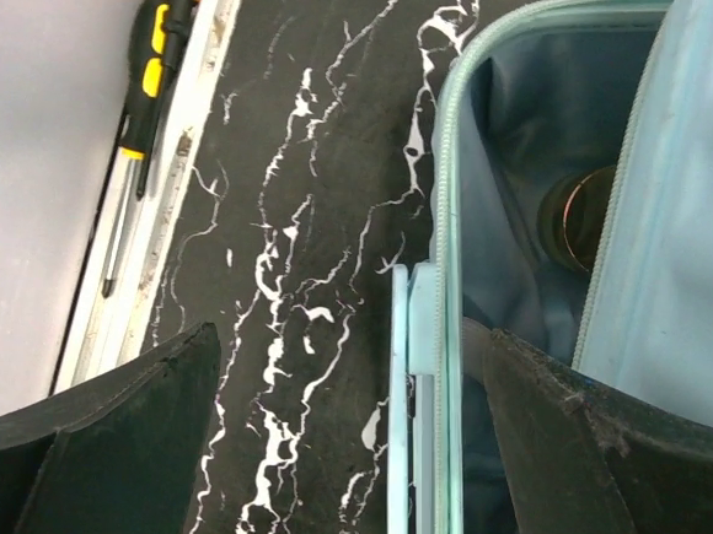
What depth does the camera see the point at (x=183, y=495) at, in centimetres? Approx. 12.0 centimetres.
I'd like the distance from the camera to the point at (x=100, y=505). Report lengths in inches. Approx. 3.2 inches.
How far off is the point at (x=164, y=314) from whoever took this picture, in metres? Approx. 0.318 metres.
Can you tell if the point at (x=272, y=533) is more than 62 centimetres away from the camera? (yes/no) No.
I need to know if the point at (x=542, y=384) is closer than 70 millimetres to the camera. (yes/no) No.
